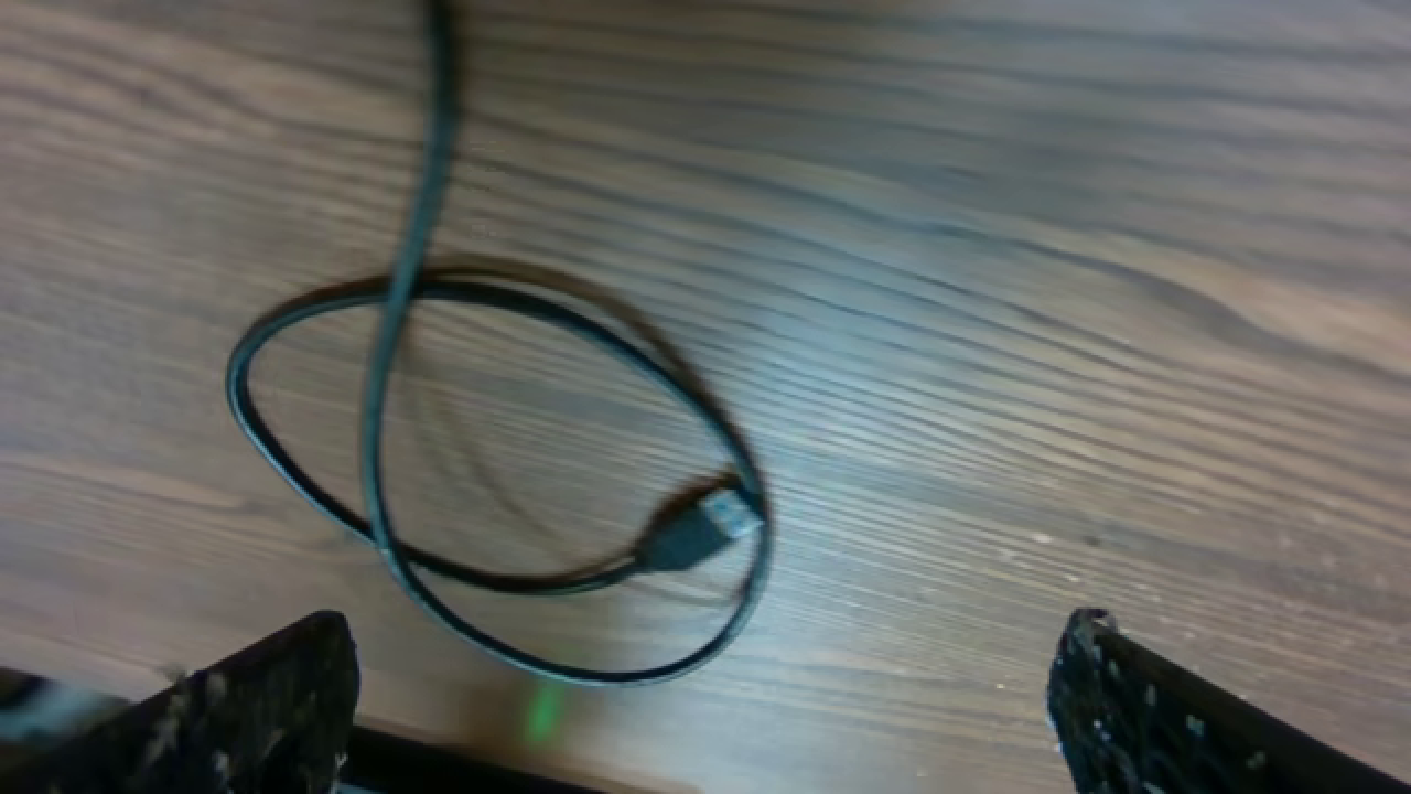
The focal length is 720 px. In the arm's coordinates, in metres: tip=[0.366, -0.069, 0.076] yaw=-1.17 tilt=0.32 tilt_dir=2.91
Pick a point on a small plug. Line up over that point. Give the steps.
Small plug: at (697, 528)
Going straight down, the gripper lands at: (776, 316)
Offset right in the image ≈ -0.018 m
Offset up in the image ≈ -0.076 m
Image right, in the arm's axes = (cos(yaw), sin(yaw)) = (cos(-1.17), sin(-1.17)) = (0.390, -0.921)
Image up, in the arm's axes = (-sin(yaw), cos(yaw)) = (0.921, 0.390)
Move = offset right * image right + offset up * image up = -0.018 * (0.390, -0.921) + (-0.076) * (0.921, 0.390) = (-0.077, -0.013) m
New position = tip + move = (0.366, -0.069) + (-0.077, -0.013) = (0.289, -0.082) m
Distance to move = sqrt((-0.077)^2 + (-0.013)^2) = 0.078 m
Lined up already (within 0.02 m)? 0.078 >= 0.02, so no
